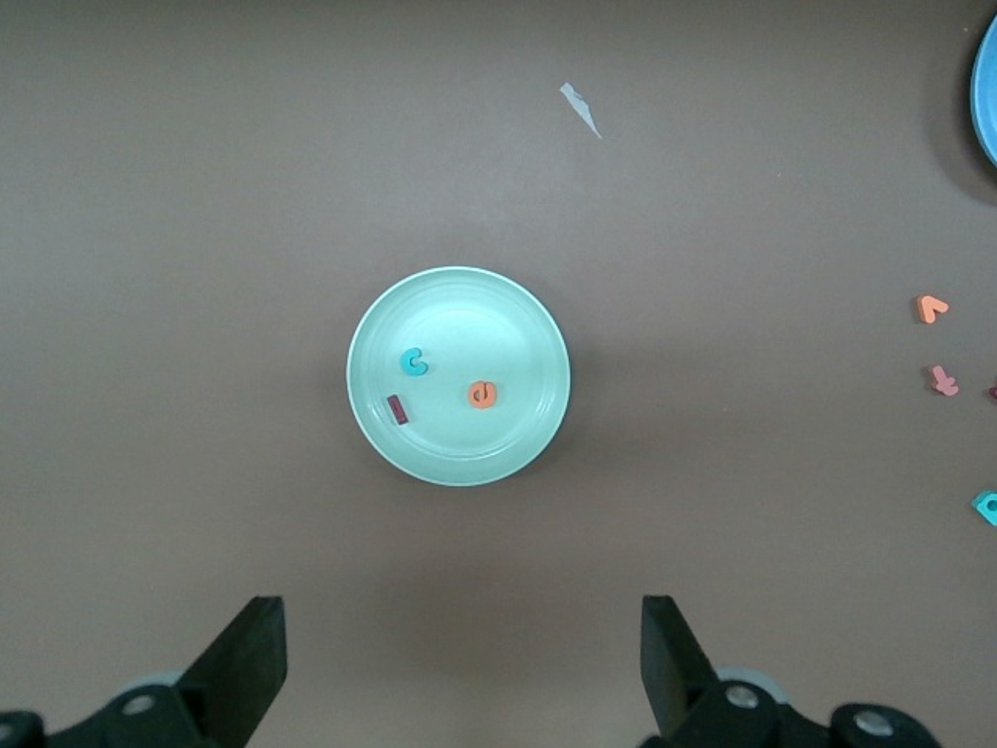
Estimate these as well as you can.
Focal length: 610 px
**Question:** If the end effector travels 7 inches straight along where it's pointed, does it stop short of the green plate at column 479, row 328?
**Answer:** yes

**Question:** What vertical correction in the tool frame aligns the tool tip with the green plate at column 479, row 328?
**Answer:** 3.0 inches up

